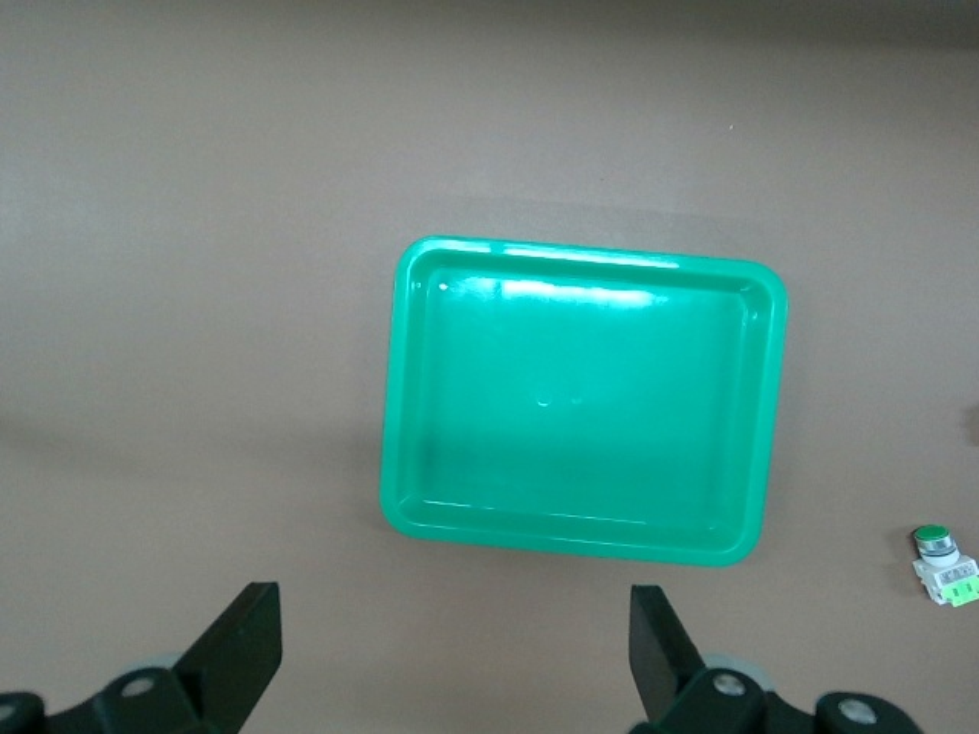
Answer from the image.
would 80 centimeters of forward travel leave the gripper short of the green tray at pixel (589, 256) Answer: no
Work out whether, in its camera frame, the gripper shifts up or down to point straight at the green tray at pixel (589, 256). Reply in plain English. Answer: Up, in the camera frame.
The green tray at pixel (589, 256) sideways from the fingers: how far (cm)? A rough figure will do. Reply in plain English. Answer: About 9 centimeters right.
